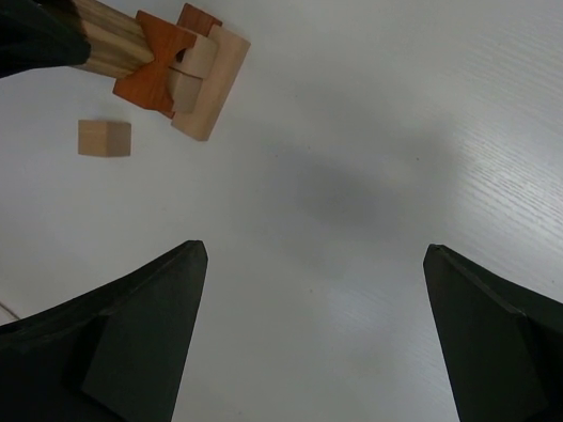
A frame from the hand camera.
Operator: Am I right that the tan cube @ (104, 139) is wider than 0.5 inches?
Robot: yes
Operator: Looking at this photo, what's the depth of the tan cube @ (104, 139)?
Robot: 14 inches
